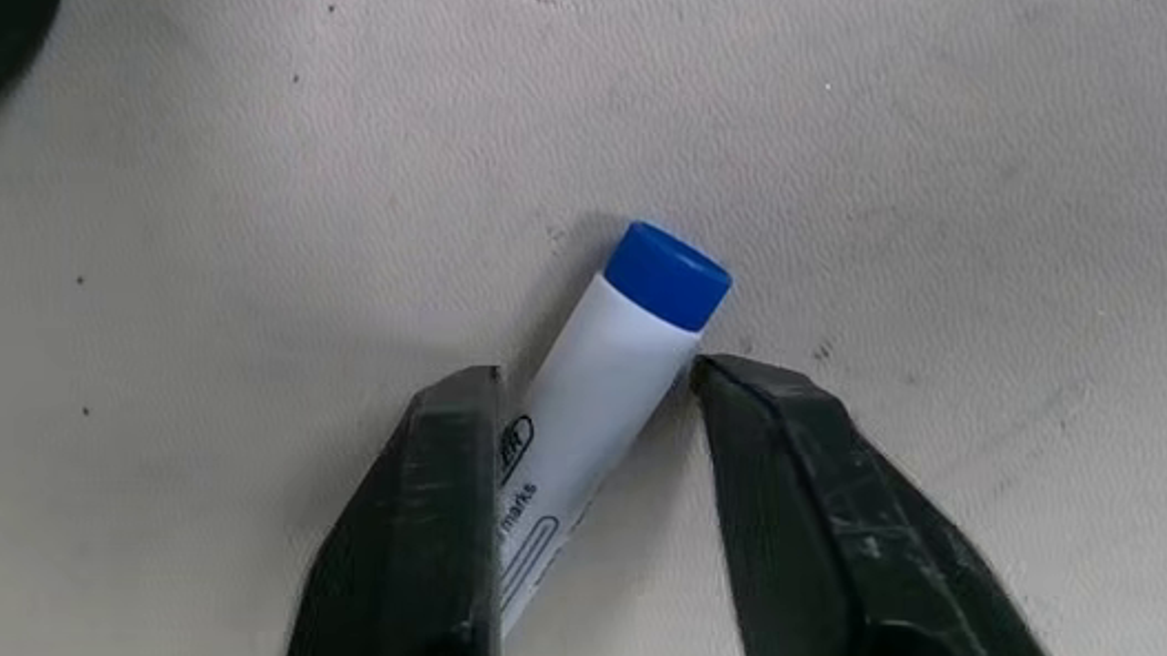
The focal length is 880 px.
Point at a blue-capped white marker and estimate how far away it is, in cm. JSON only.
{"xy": [605, 377], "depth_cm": 9.4}
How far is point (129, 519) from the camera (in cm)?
12.1
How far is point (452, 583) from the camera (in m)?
0.06
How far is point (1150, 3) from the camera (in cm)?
9.4
